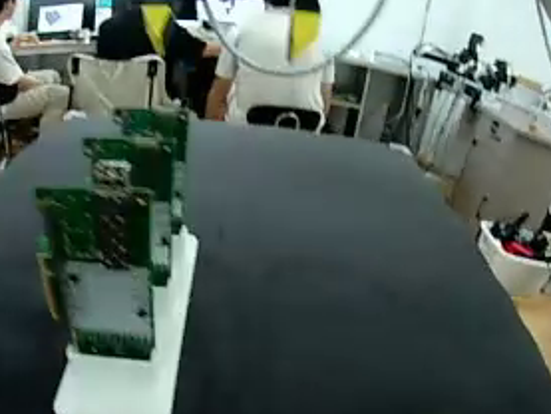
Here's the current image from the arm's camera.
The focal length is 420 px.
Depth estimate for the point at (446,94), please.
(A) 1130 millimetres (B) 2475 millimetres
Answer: (B) 2475 millimetres
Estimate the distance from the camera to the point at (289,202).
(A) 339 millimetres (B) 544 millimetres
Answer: (B) 544 millimetres
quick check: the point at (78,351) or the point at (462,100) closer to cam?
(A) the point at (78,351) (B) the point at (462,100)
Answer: (A) the point at (78,351)
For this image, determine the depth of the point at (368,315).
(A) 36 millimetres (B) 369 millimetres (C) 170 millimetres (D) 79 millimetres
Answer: (B) 369 millimetres
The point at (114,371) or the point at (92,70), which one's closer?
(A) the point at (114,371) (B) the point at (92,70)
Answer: (A) the point at (114,371)
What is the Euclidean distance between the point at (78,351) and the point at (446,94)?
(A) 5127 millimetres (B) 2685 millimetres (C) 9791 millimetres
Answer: (B) 2685 millimetres
